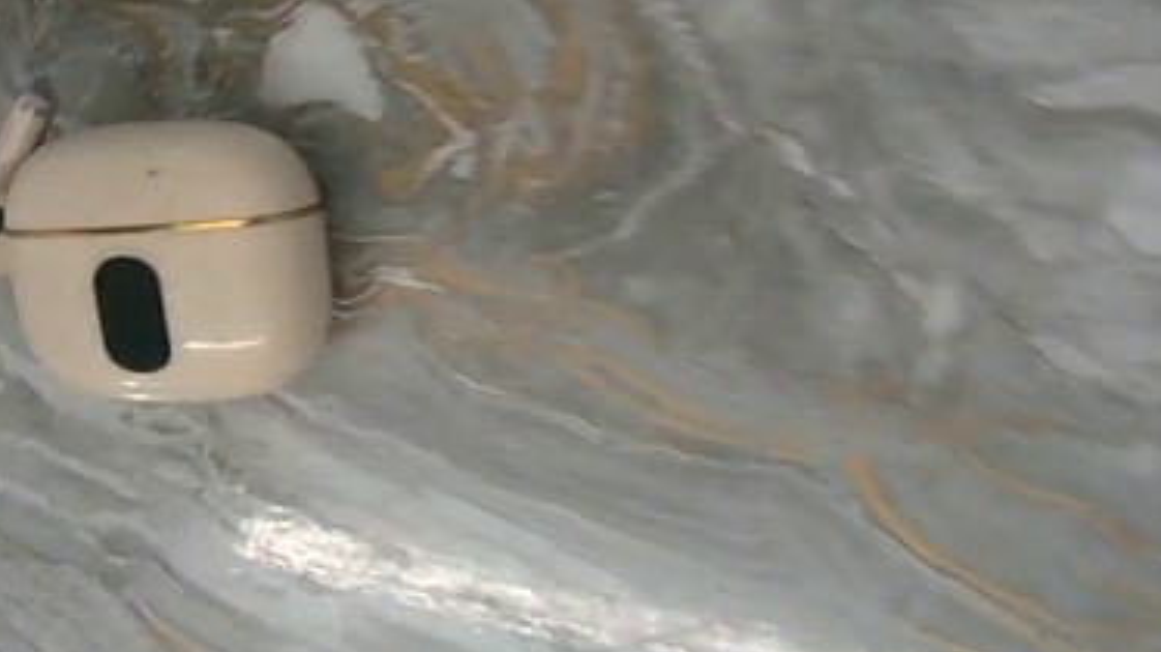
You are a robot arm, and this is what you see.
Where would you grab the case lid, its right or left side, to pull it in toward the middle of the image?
right

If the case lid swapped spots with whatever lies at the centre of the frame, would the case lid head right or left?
right

